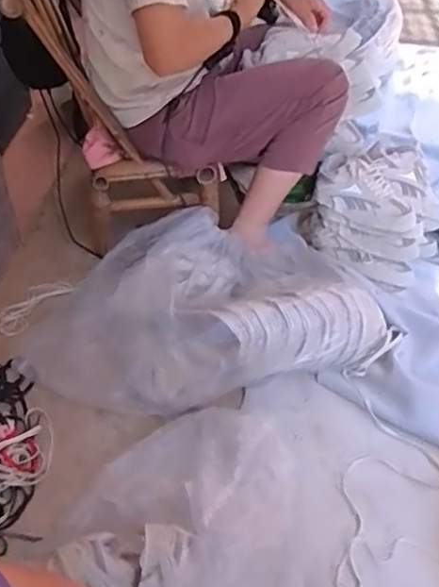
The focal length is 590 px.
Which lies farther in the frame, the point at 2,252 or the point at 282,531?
the point at 2,252

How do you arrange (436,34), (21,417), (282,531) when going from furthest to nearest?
1. (436,34)
2. (21,417)
3. (282,531)

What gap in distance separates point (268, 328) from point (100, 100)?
1.851ft

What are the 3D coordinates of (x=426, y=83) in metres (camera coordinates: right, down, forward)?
(0.679, -0.702, 2.157)

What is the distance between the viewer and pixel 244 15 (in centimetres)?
114.6

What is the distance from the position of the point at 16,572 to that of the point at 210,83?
104.7cm

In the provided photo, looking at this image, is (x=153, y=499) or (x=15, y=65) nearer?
(x=153, y=499)

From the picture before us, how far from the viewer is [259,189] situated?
4.255ft

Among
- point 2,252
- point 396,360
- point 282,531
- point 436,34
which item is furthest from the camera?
point 436,34

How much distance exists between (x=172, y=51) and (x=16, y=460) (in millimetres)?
761

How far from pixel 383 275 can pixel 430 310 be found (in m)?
0.121

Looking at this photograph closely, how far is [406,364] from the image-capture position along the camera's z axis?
116.7cm

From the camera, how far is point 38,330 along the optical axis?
3.915 feet

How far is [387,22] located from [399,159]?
627 millimetres

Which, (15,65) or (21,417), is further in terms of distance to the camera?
(15,65)

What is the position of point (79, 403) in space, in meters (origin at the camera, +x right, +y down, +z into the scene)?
(-0.272, 0.213, 1.096)

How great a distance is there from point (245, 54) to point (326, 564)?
1024mm

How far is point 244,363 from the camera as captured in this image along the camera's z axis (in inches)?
42.12

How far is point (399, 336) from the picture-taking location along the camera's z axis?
1.207 metres

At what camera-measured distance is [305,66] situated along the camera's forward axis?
122.8cm

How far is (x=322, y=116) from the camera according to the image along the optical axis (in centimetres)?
121.7

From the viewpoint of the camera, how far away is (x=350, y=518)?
990 mm

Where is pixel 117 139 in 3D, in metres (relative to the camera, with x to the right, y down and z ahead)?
(-0.214, -0.315, 1.204)
